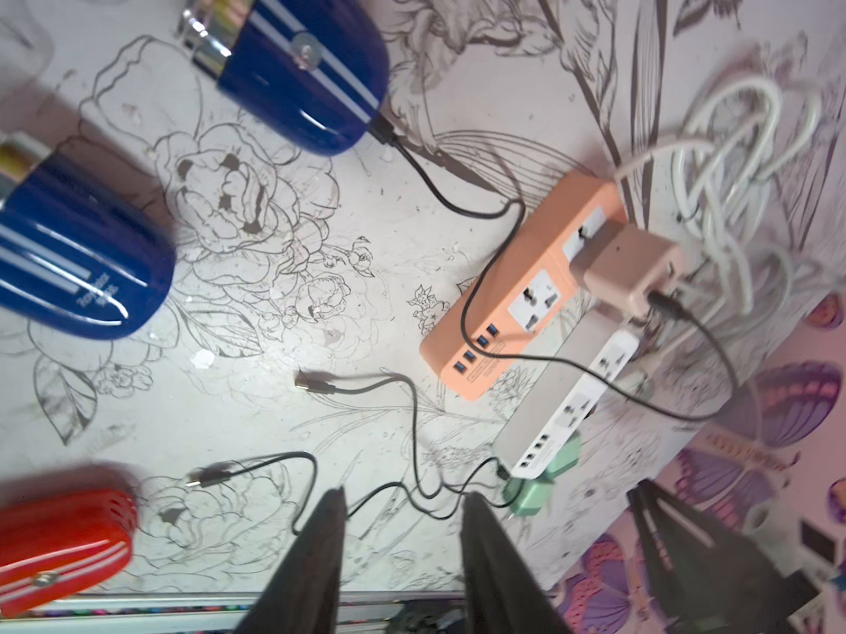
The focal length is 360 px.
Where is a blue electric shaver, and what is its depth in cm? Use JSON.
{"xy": [293, 56], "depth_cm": 12.6}
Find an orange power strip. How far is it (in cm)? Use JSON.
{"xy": [529, 285], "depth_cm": 22.8}
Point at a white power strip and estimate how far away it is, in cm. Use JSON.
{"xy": [564, 394], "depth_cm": 31.1}
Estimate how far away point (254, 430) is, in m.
0.231
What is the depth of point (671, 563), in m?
0.282
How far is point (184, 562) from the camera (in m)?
0.257
